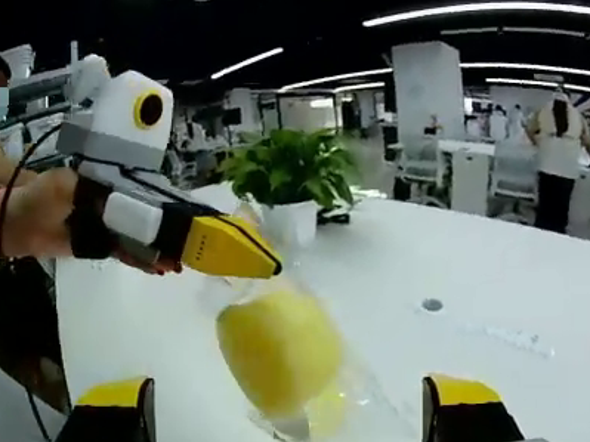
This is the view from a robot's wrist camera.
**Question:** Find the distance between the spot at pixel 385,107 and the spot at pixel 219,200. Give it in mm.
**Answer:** distance from the spot at pixel 385,107 to the spot at pixel 219,200 is roughly 4731 mm

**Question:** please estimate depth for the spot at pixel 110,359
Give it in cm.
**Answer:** The distance between the lens and the spot at pixel 110,359 is 44.9 cm.

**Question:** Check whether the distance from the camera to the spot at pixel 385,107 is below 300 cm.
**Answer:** no

